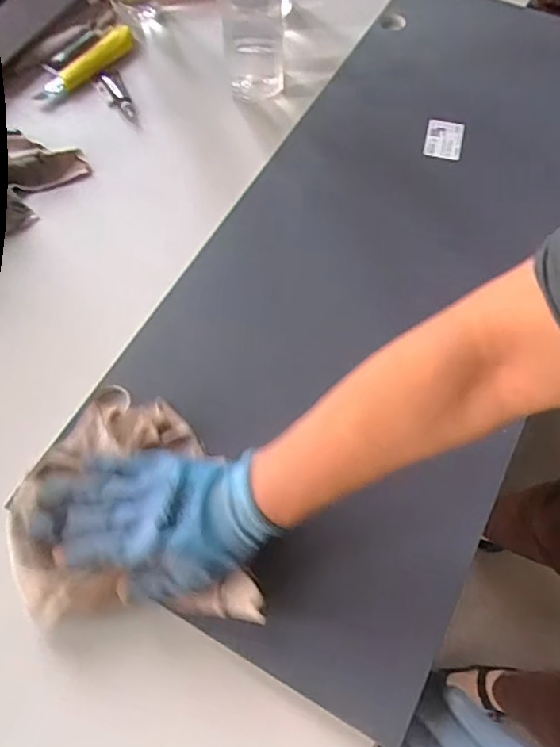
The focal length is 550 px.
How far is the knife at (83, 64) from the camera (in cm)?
72.2
